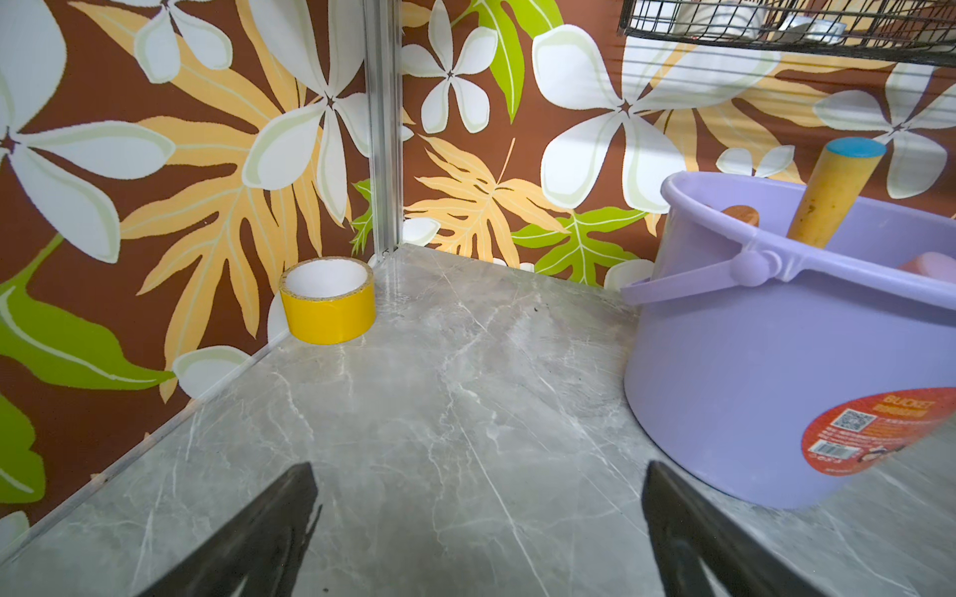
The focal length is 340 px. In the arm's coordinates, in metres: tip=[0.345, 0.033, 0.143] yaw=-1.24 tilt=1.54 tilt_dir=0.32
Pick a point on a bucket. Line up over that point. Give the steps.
Bucket: at (791, 374)
Spot straight below the gripper: below the picture
Gap right in the picture ≈ 0.173 m
Gap up in the picture ≈ 0.079 m
Picture right, in the arm's axes = (cos(yaw), sin(yaw)) = (cos(-1.24), sin(-1.24)) = (0.325, -0.946)
Picture up, in the arm's axes = (-sin(yaw), cos(yaw)) = (0.946, 0.325)
Move = gap right * picture right + gap up * picture up = 0.173 * (0.325, -0.946) + 0.079 * (0.946, 0.325) = (0.131, -0.138) m
Goal = tip + move = (0.345, 0.033) + (0.131, -0.138) = (0.476, -0.105) m
Distance to move = sqrt(0.131^2 + (-0.138)^2) = 0.190 m
Lined up already (within 0.02 m)? 0.190 >= 0.02, so no
